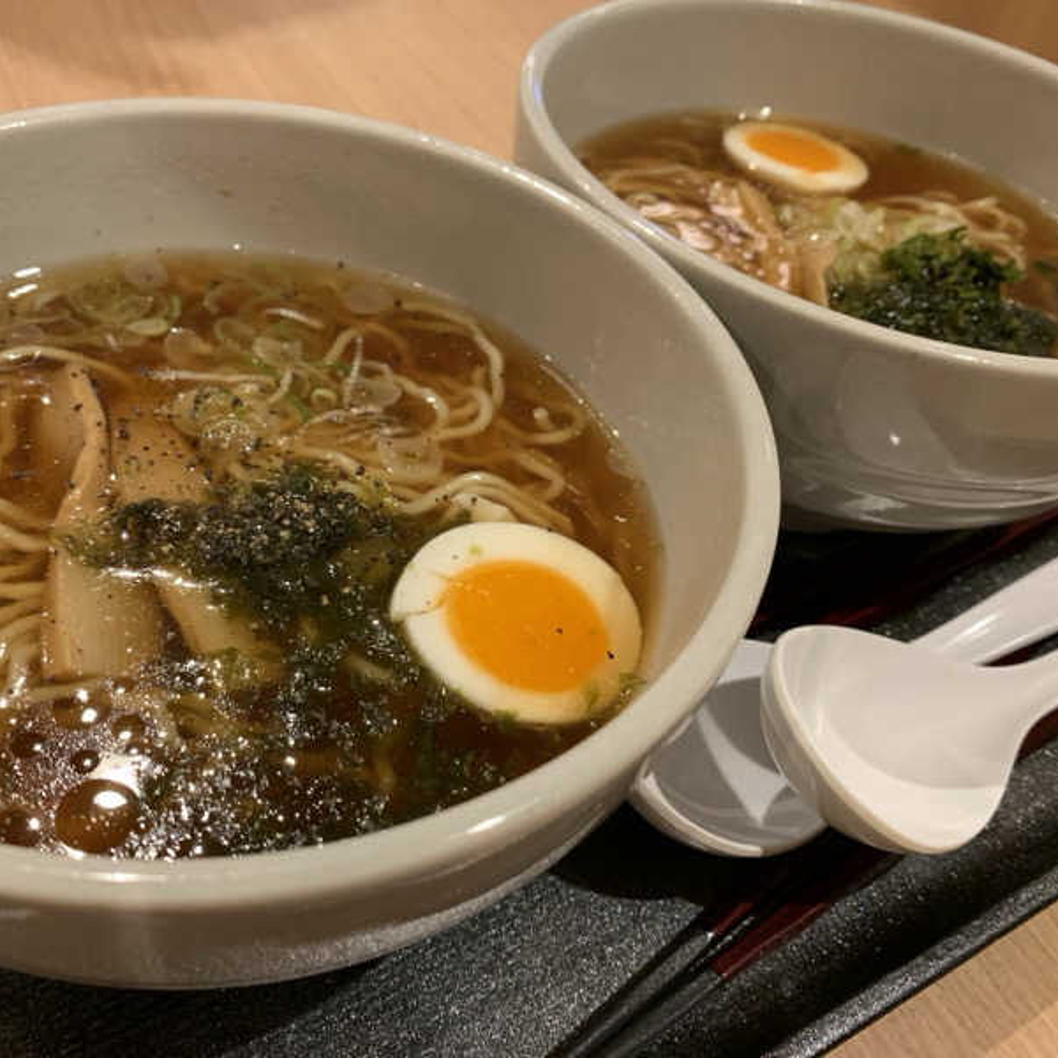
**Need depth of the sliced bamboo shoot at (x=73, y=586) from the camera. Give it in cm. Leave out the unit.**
29.4

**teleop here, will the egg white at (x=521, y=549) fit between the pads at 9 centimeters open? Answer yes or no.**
yes

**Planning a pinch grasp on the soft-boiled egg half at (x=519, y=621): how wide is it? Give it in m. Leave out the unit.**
0.047

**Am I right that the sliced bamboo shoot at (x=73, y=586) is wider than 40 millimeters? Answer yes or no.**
no

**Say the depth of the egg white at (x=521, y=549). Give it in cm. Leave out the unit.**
30.9

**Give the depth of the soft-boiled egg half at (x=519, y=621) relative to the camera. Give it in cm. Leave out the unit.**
29.7

